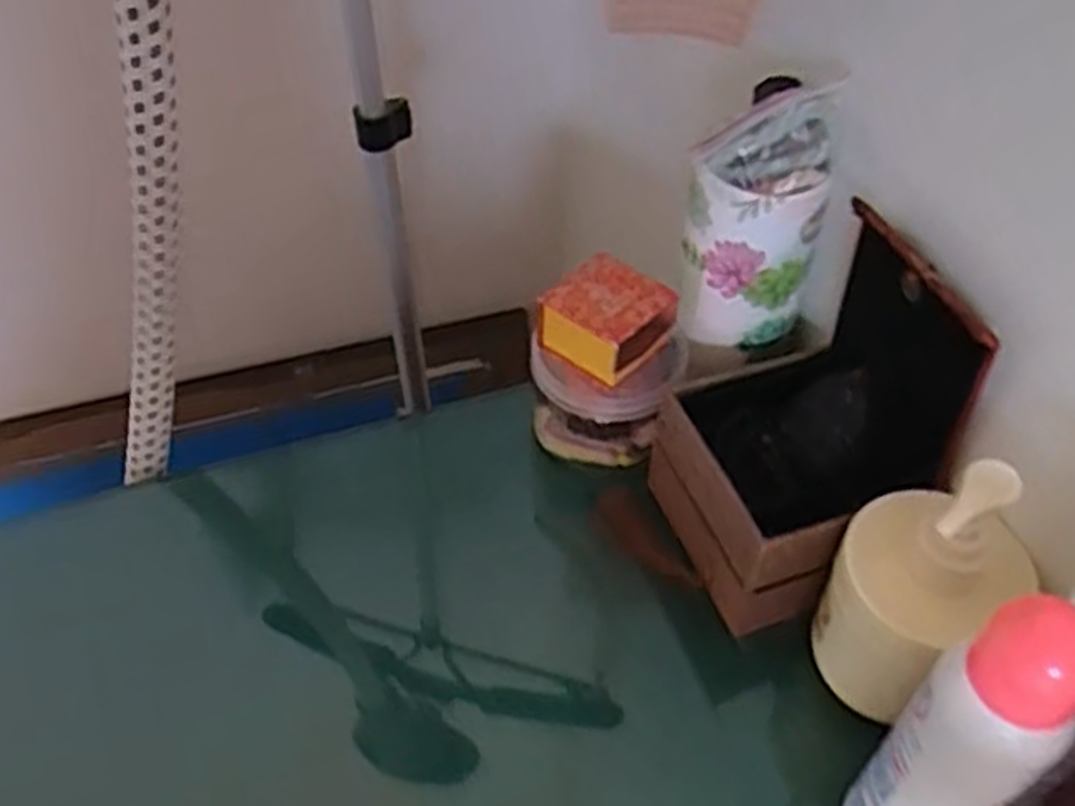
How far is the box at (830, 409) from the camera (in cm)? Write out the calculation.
Opposite edges: (949, 282), (691, 565)
Actual span ≈ 18.0 cm
Span in the image = sqrt((949 - 691)^2 + (565 - 282)^2) = 383 px
Focal length ≈ 1020 px
Distance = focal length * actual span / span in the image = 1020 * 18.0 / 383 = 47.9 cm
